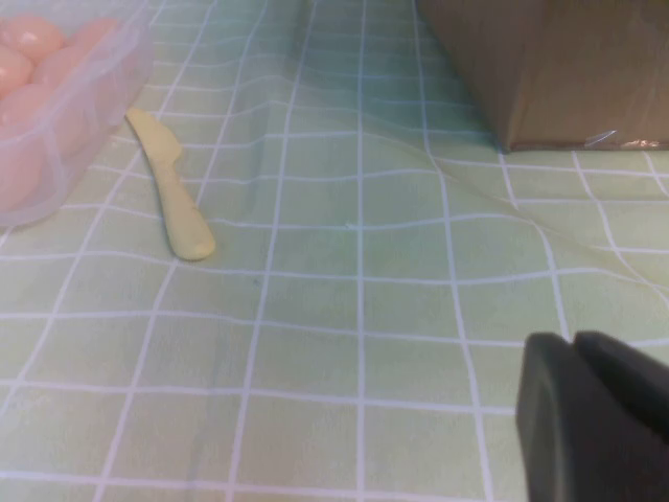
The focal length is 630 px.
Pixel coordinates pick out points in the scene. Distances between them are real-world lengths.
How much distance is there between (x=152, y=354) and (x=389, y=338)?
0.347 feet

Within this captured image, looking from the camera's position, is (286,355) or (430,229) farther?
(430,229)

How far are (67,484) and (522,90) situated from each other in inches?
12.62

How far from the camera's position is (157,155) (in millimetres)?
392

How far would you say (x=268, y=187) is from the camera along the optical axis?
0.372 metres

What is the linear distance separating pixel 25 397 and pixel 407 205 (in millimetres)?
214

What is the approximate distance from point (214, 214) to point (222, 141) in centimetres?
7.7

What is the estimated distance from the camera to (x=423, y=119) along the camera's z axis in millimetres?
445

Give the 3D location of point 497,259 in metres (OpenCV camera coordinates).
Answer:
(0.088, 0.001, 0.326)

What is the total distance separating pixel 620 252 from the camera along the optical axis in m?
0.343

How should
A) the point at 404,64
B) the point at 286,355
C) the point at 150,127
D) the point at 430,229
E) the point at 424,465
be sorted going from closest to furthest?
1. the point at 424,465
2. the point at 286,355
3. the point at 430,229
4. the point at 150,127
5. the point at 404,64

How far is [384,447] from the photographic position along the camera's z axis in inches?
9.74

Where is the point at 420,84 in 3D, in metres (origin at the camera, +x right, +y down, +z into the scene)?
(0.072, -0.133, 0.484)

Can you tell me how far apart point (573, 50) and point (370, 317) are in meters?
0.201

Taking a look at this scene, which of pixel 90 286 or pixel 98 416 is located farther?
pixel 90 286

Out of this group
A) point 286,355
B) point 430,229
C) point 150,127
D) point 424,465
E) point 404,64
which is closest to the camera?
point 424,465

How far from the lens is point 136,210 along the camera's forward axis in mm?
353

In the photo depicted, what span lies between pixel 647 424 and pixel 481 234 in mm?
262

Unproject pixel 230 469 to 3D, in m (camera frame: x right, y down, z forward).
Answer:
(-0.036, 0.079, 0.239)

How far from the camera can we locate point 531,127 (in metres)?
0.403

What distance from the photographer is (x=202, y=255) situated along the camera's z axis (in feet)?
1.065

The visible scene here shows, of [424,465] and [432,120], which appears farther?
[432,120]

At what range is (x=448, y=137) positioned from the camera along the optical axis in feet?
1.406
